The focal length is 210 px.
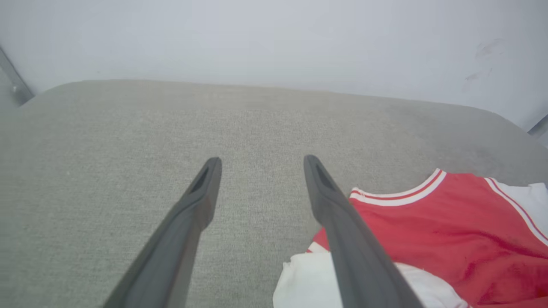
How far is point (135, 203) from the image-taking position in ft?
0.721

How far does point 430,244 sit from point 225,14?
58.8 cm

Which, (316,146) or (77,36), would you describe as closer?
(316,146)

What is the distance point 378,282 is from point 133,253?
21.4 cm

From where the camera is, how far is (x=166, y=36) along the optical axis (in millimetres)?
527

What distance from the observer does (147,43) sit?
53.6 cm

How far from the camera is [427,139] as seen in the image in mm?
360

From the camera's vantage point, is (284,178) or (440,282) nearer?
(440,282)

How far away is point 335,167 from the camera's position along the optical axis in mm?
284

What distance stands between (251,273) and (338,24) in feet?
1.930

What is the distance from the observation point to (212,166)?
0.299ft

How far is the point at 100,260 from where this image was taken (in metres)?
0.180

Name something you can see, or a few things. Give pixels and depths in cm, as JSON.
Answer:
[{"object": "garment", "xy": [449, 231], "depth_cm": 22.7}]

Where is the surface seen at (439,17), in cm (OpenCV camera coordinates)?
(44.5, -34.8, 53.4)

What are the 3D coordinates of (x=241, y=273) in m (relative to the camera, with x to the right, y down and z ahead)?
(-0.028, 0.113, 0.186)

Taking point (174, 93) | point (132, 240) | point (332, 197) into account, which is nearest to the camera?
point (332, 197)

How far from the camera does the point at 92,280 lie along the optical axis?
16.9 centimetres

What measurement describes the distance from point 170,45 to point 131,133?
1.180 ft
